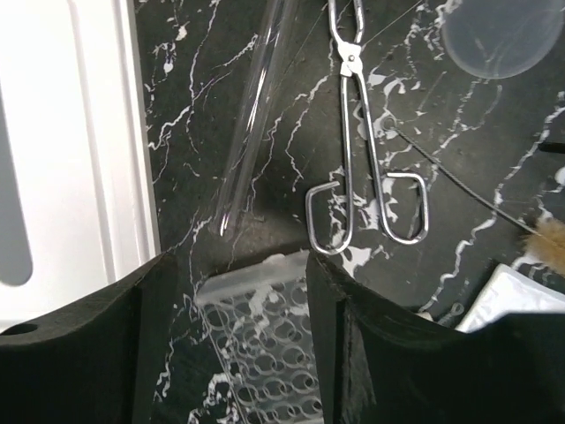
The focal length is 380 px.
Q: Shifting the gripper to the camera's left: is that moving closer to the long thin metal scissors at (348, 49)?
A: No
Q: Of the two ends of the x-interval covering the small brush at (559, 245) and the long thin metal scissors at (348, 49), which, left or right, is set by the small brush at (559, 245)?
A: Right
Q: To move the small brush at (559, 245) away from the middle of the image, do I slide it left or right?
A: Right
